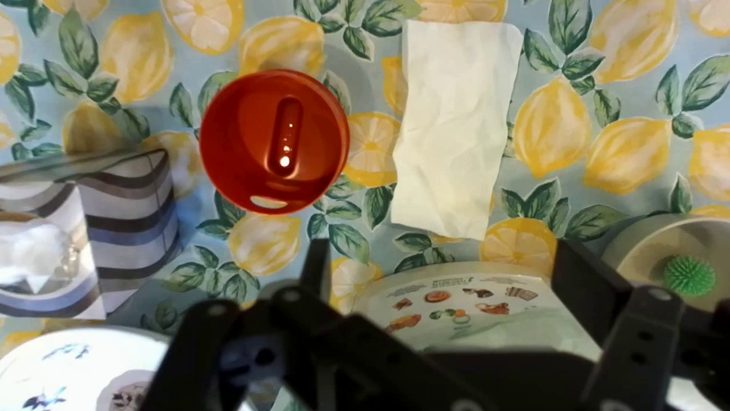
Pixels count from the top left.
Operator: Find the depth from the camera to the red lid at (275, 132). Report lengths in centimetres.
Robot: 39.5
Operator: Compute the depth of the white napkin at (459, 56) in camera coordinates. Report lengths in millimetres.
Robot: 361
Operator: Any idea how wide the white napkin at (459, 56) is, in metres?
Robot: 0.096
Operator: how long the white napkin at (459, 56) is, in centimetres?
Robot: 19.1
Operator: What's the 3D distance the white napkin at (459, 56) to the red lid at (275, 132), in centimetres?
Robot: 18.1
